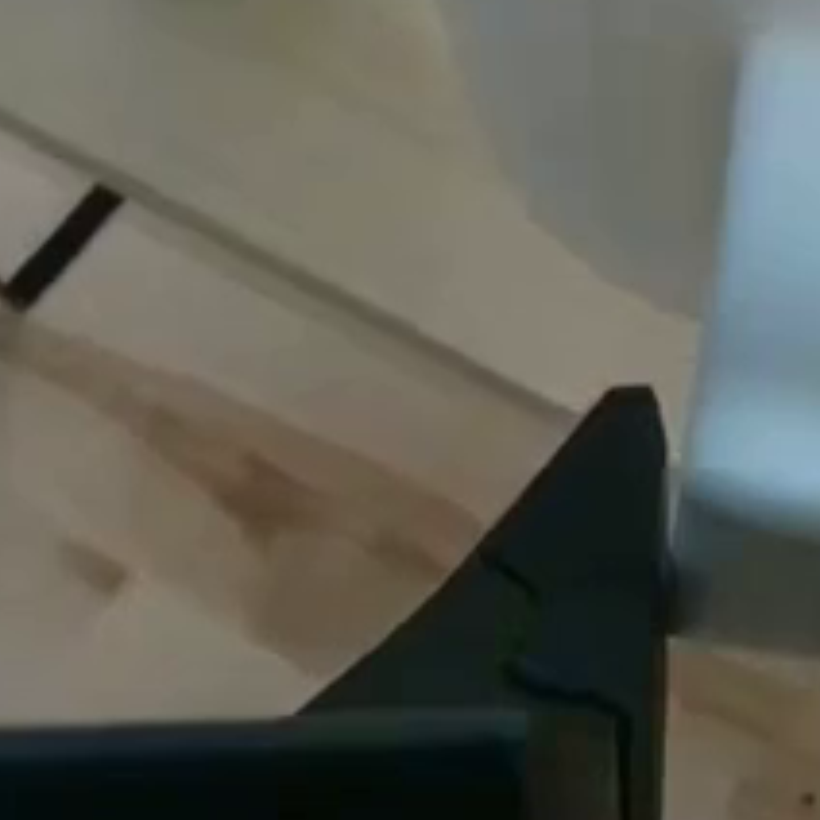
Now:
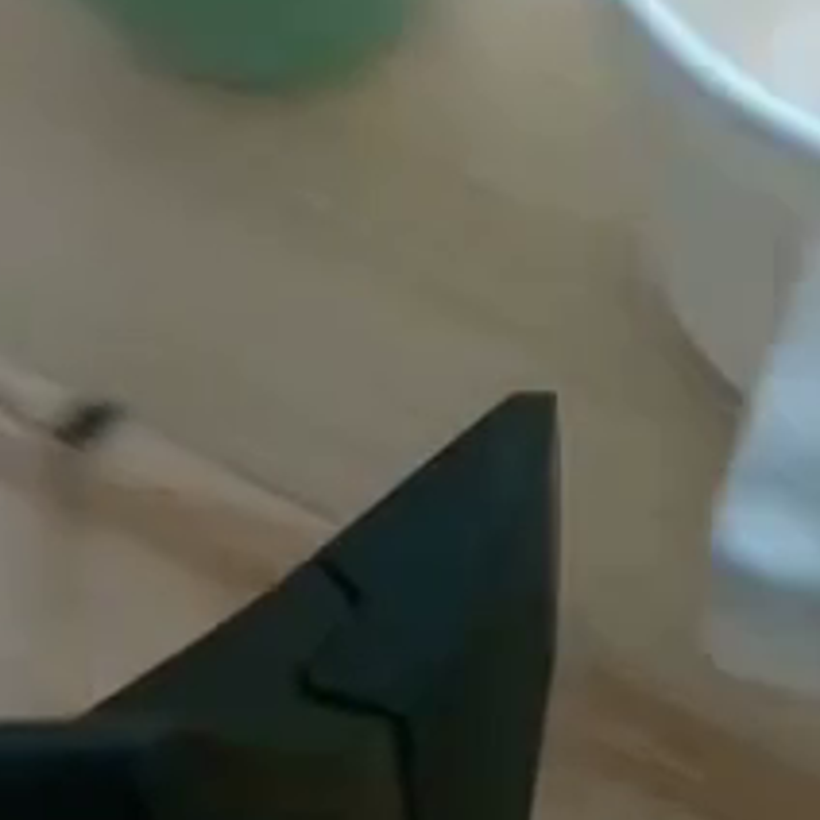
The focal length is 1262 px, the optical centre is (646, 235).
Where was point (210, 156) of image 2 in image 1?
[209, 1]
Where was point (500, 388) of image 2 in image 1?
[425, 185]
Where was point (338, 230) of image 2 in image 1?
[307, 63]
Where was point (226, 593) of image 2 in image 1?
[144, 434]
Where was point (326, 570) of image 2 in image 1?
on the gripper
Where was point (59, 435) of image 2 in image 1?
[4, 291]
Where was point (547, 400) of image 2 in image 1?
on the gripper
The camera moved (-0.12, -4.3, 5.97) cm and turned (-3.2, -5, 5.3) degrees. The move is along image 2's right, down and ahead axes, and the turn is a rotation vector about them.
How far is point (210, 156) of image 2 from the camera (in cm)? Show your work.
Match in image 1: (209, 1)
Lens distortion: small
Corrected for the turn = (209, 1) rotated by (3.2, 5, -5.3) degrees = (302, -29)
Disparity in y = -29 − 156 = -185 px
Pixels from centre = -29 − 235 = -264 px
Depth = (focal length × move down − pixels from centre × move ahead) ÷ disparity = (1262 × (-4.3) − (-264) × 5.97) ÷ (-185) = (-5426.6 − (-1576.08)) ÷ (-185) = -3850.52 ÷ (-185) = 20.8 cm
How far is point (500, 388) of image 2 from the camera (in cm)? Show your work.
Match in image 1: (425, 185)
Lens distortion: small
Corrected for the turn = (425, 185) rotated by (3.2, 5, -5.3) degrees = (530, 131)
Disparity in y = 131 − 388 = -257 px
Pixels from centre = 131 − 235 = -104 px
Depth = (focal length × move down − pixels from centre × move ahead) ÷ disparity = (1262 × (-4.3) − (-104) × 5.97) ÷ (-257) = (-5426.6 − (-620.88)) ÷ (-257) = -4805.72 ÷ (-257) = 18.7 cm
